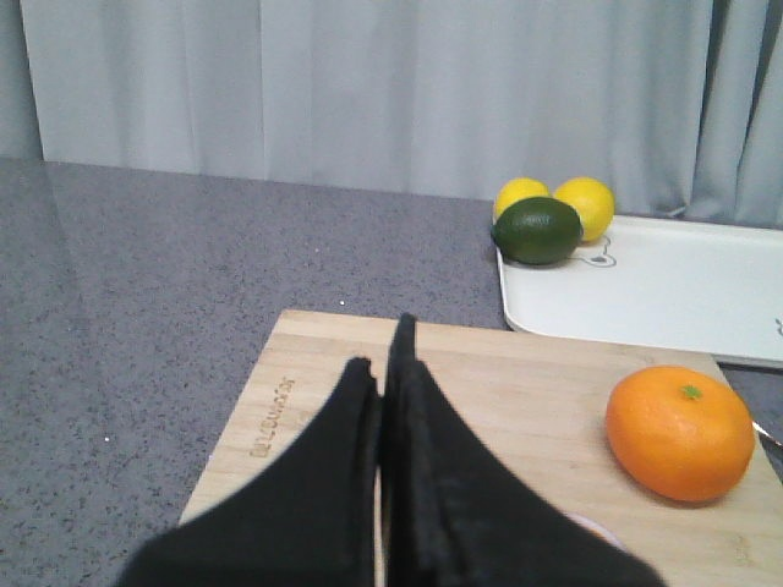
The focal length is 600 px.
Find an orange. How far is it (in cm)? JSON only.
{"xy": [680, 434], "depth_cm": 31.3}
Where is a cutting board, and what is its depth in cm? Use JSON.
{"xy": [531, 391], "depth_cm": 40.6}
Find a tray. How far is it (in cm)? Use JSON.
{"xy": [664, 284], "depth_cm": 58.5}
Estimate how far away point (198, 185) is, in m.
0.759
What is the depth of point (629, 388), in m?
0.343
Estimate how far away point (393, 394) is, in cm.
11.3
